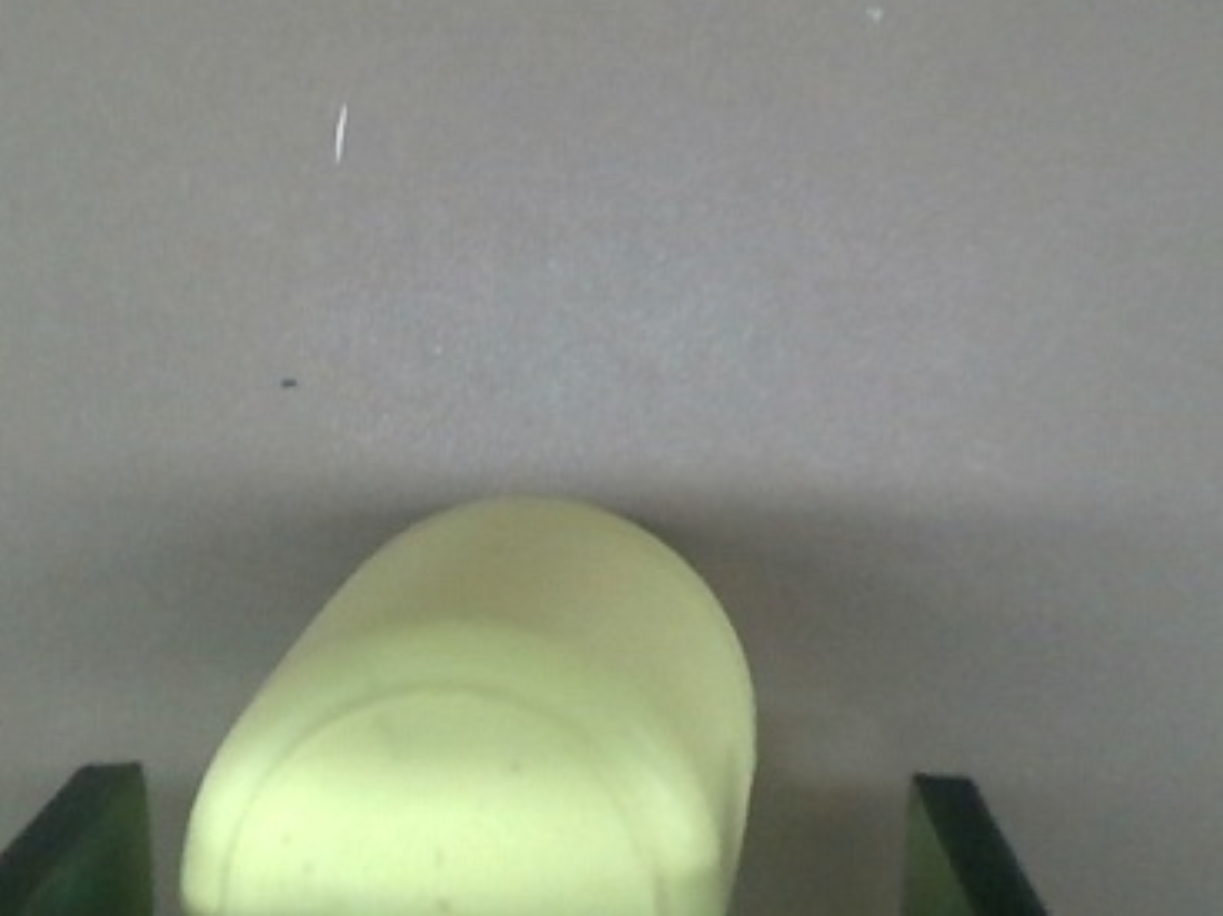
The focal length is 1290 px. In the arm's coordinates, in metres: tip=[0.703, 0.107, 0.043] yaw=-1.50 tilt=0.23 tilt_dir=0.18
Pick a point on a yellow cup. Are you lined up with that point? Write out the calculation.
Yellow cup: pixel (464, 834)
Spot straight below the gripper: (540, 807)
Gap right in the image: about -0.004 m
Gap up in the image: about 0.007 m, after correcting for the viewing angle (in raw pixels, the point is below the landing spot)
Image right, in the arm's axes = (cos(yaw), sin(yaw)) = (cos(-1.50), sin(-1.50)) = (0.071, -0.997)
Image up, in the arm's axes = (-sin(yaw), cos(yaw)) = (0.997, 0.071)
Move = gap right * image right + gap up * image up = -0.004 * (0.071, -0.997) + 0.007 * (0.997, 0.071) = (0.007, 0.004) m
Goal = tip + move = (0.703, 0.107) + (0.007, 0.004) = (0.710, 0.111) m
Length of the move = sqrt(0.007^2 + 0.004^2) = 0.008 m
Lined up (within 0.02 m)? 0.008 < 0.02, so yes
